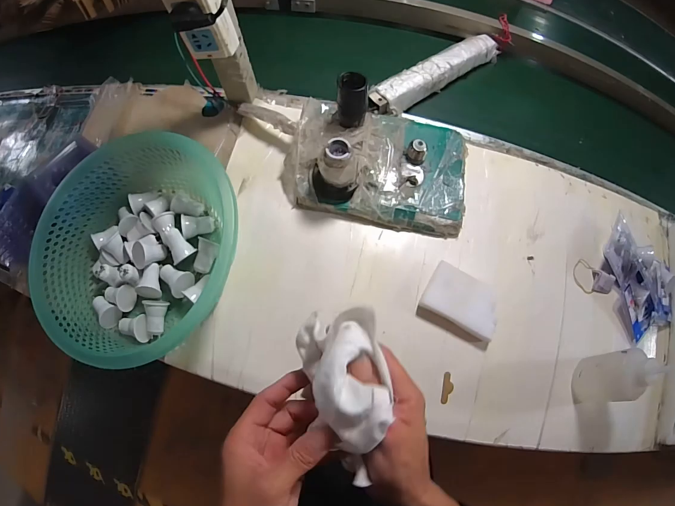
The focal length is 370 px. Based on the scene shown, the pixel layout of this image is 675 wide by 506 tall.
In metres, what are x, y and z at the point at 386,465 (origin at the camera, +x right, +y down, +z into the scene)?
(0.040, 0.151, 0.233)

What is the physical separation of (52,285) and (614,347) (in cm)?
78.3

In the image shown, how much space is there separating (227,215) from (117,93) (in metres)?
0.433

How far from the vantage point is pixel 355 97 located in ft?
1.365

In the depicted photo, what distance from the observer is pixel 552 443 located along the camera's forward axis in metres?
0.381

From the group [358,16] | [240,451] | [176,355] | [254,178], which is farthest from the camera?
[358,16]

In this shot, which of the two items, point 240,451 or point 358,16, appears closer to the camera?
point 240,451

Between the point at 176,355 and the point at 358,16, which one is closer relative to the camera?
the point at 176,355

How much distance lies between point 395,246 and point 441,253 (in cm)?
6.1

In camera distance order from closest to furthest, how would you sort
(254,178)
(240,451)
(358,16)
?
(240,451), (254,178), (358,16)

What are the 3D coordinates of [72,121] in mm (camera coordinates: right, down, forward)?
(-501, -262, 544)

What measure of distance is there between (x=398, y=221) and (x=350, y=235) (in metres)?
0.063

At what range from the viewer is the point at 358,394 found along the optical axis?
0.768 ft

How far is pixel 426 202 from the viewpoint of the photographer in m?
0.454

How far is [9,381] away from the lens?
1032 millimetres

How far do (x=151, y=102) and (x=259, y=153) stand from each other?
0.794 feet

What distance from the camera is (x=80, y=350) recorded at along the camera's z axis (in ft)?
1.022

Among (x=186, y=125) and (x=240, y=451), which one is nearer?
(x=240, y=451)

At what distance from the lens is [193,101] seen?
0.534m

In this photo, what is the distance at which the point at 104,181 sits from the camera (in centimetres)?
42.1

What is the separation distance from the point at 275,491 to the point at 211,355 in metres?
0.221

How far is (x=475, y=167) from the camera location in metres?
0.496

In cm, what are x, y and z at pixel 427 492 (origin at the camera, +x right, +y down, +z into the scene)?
(7.8, 18.5, 23.9)
